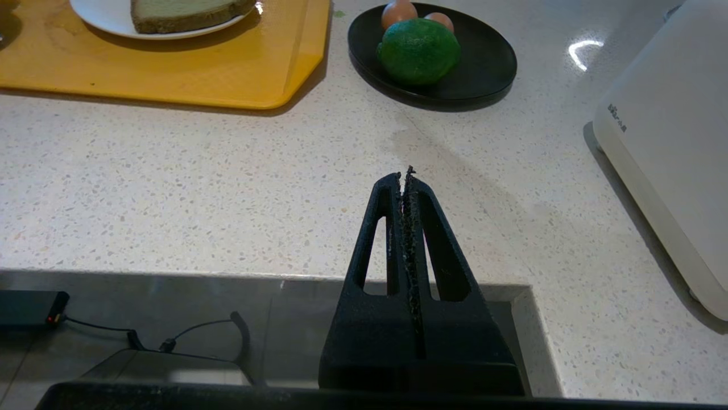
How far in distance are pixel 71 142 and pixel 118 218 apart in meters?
0.098

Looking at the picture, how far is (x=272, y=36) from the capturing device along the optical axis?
0.431 metres

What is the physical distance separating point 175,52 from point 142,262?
251mm

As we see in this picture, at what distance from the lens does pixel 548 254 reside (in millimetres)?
301

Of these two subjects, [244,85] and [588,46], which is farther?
[588,46]

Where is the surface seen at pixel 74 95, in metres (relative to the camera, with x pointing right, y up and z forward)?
(-0.274, 0.104, 0.341)

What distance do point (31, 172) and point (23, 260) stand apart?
0.268 feet

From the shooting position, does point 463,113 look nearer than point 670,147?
No

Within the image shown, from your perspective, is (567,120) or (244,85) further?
(567,120)

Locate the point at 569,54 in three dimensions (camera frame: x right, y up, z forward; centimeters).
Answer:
(27.4, 20.4, 49.2)

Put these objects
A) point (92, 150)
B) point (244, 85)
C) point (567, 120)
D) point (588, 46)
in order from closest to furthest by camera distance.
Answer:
point (92, 150) < point (244, 85) < point (567, 120) < point (588, 46)

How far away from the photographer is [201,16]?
39.5 cm

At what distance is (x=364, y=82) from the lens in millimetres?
404

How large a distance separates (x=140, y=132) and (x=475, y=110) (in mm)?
330

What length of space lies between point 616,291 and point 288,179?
28.2 centimetres

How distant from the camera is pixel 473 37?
46.5 centimetres

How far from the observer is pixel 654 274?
0.991 ft

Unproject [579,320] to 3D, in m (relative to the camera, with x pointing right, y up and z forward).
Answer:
(0.159, -0.085, 0.270)

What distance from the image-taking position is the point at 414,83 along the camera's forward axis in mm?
379

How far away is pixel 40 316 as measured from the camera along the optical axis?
985 mm

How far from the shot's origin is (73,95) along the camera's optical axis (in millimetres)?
341

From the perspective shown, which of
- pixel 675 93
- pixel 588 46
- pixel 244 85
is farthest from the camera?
pixel 588 46

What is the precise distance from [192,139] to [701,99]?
0.408m
